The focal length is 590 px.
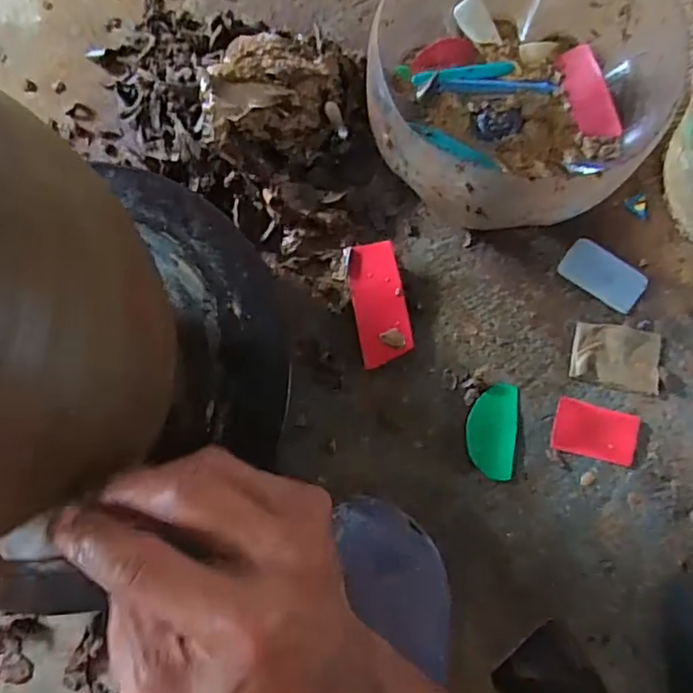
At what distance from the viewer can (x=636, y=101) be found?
53.9cm

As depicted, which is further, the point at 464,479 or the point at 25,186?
the point at 464,479

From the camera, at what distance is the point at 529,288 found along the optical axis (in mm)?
555

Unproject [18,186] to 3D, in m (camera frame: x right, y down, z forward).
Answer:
(-0.124, -0.061, 0.226)

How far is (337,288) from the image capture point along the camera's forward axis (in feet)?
1.831

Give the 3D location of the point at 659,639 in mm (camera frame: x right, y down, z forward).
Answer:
(258, 242, 491)

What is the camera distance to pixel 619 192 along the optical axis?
57.3cm

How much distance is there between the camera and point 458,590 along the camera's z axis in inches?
19.95

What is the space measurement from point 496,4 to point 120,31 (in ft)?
1.226

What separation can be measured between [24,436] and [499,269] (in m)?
0.443

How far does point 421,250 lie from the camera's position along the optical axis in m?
0.565

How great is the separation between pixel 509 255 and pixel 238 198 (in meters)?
0.261

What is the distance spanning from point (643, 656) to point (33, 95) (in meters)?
0.760

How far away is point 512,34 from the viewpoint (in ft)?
1.910

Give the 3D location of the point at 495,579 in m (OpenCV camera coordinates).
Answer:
(0.128, 0.200, 0.510)

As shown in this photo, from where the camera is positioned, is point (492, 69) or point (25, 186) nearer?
point (25, 186)

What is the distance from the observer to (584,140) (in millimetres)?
566

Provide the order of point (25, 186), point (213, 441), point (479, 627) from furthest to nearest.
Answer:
point (479, 627)
point (213, 441)
point (25, 186)

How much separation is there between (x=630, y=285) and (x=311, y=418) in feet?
1.039

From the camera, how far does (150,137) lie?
22.46 inches

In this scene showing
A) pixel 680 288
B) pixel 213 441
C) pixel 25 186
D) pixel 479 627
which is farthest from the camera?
pixel 680 288

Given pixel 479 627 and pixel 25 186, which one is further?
pixel 479 627

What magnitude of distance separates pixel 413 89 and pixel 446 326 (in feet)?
0.752
